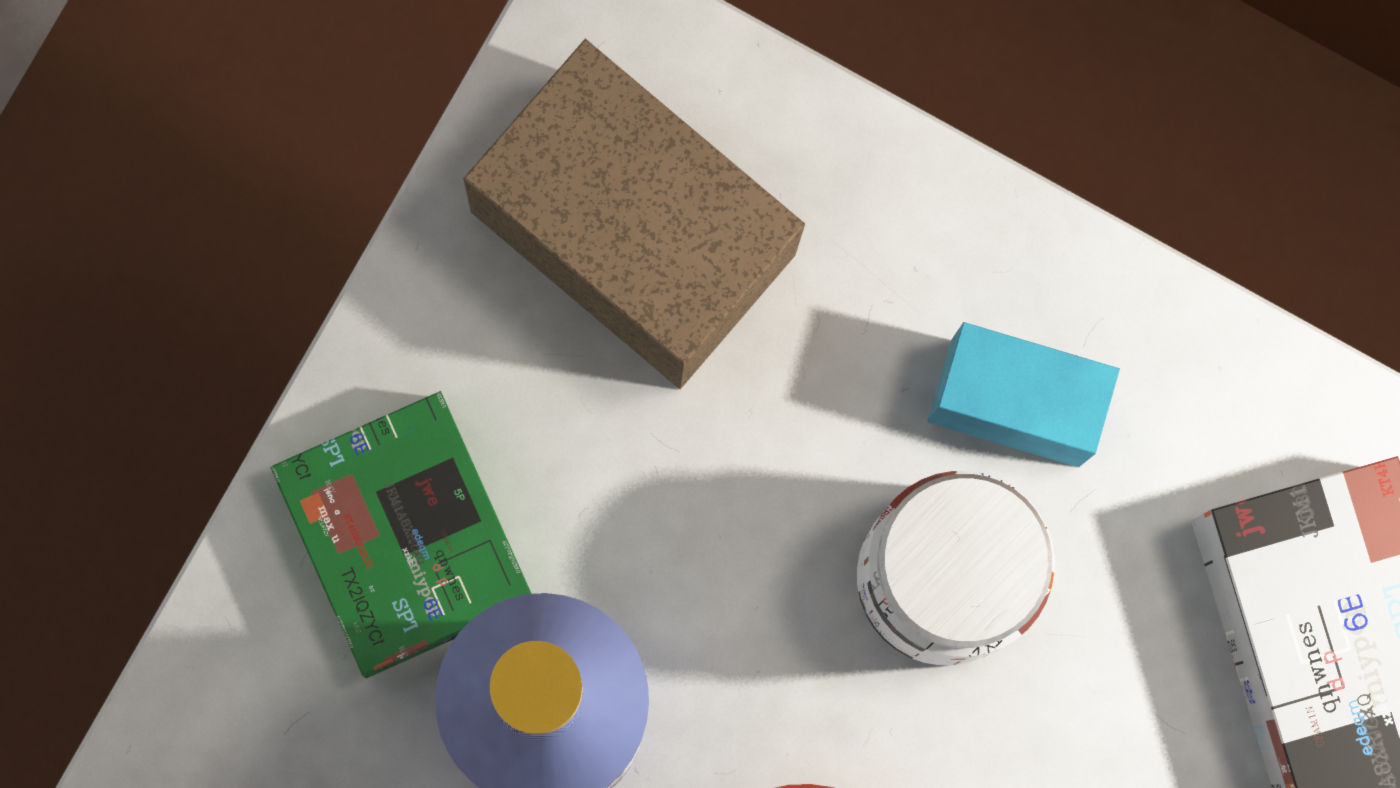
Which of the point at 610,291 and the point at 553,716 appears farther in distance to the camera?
the point at 610,291

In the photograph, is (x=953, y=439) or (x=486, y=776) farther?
(x=953, y=439)

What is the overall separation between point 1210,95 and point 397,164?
515 millimetres

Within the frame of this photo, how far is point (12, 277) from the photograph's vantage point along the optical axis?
242.2 centimetres

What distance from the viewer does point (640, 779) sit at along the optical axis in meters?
1.558

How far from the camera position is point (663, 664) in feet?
5.128

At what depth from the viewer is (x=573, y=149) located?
1.502m

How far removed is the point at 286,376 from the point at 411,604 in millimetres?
898

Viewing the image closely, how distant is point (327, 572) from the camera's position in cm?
153.8

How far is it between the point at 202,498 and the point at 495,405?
0.867 meters

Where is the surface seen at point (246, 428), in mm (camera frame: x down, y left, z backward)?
(21, 282, -2414)

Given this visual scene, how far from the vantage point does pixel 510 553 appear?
1540 millimetres

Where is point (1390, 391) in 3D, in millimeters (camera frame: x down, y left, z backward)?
(-1, -282, -1583)

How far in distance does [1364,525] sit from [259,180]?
1073 mm

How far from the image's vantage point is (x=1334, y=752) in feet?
4.960

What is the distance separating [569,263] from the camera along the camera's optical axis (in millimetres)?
1497

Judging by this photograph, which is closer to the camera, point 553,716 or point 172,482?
point 553,716

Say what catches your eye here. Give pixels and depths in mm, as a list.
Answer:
- jar (955, 568): 1472 mm
- bottle (542, 696): 1260 mm
